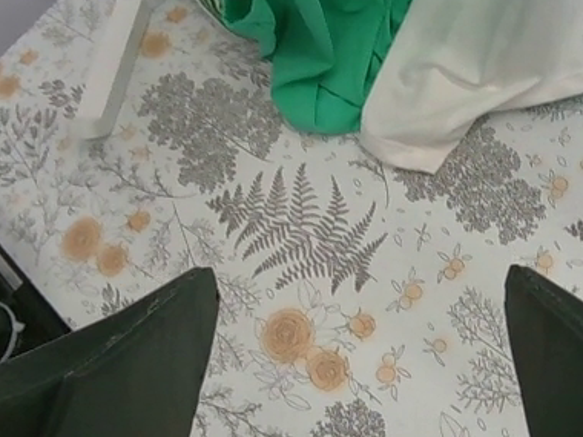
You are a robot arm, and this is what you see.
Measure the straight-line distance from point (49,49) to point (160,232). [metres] 0.274 metres
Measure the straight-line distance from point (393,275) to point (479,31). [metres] 0.191 metres
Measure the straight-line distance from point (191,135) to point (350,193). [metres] 0.165 metres
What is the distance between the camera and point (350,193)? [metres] 0.473 metres
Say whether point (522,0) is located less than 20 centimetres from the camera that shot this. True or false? False
